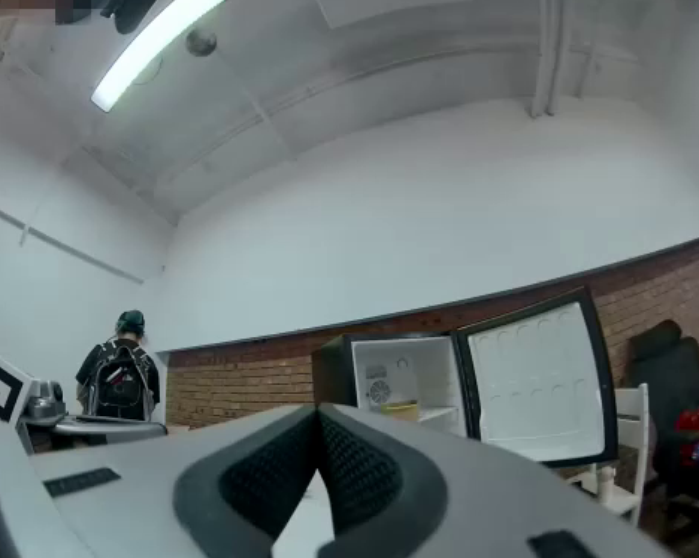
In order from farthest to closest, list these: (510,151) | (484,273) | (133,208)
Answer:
(133,208) > (510,151) > (484,273)

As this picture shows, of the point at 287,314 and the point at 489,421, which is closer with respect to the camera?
the point at 489,421

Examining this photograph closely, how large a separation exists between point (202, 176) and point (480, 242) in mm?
2552

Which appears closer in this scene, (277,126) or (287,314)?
(287,314)

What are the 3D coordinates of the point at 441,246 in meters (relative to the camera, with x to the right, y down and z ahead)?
(0.522, -0.185, 1.253)

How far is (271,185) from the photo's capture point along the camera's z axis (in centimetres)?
191.8

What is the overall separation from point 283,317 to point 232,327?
44.4 cm

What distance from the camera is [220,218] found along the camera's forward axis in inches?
78.59

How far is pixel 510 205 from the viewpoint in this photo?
1.225 meters

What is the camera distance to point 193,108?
142.3 cm

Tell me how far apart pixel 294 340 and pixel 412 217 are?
1091 millimetres

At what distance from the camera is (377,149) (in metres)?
1.690

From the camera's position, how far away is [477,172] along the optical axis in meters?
1.367

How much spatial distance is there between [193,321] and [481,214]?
224.9 centimetres

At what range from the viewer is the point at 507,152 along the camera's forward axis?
1.361 metres

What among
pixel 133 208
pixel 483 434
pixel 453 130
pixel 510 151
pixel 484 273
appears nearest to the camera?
pixel 483 434

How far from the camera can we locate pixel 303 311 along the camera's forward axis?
134.7cm

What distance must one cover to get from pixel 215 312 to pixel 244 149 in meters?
1.534

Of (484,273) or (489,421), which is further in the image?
(484,273)

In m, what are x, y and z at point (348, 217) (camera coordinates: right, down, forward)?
(-0.001, -0.420, 1.511)

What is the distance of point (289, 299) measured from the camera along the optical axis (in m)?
1.410

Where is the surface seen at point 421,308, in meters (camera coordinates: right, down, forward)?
(0.381, 0.149, 1.160)

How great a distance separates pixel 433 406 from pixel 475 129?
6.357ft
